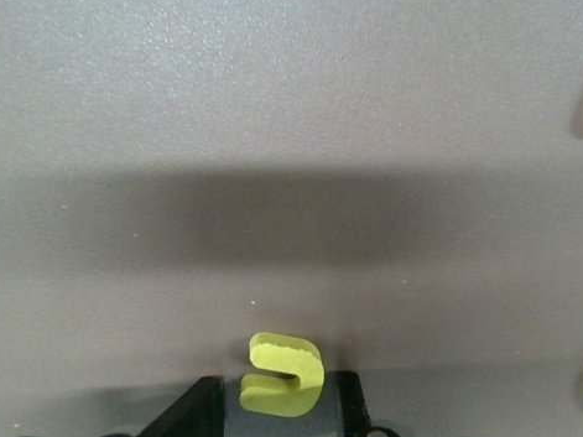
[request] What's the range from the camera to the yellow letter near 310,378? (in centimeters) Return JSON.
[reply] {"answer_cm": 14.4}
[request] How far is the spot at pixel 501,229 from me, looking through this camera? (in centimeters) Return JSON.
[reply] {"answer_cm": 14.7}
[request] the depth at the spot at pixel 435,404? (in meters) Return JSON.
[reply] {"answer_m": 0.159}
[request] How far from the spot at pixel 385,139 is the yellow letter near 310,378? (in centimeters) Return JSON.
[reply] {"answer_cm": 7.5}
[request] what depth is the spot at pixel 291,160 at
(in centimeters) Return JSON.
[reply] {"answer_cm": 13.9}
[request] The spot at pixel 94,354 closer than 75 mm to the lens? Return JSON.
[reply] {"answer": false}
